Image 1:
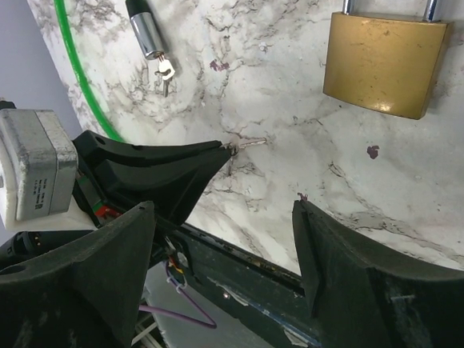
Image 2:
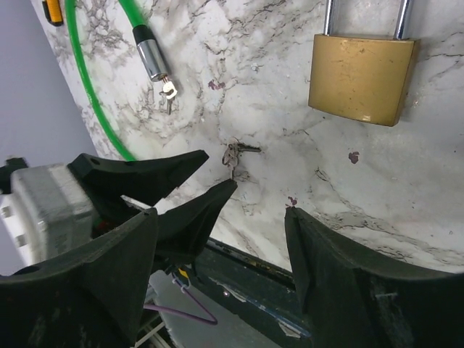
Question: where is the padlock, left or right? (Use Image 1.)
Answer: right

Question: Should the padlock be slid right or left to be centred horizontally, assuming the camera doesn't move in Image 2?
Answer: left

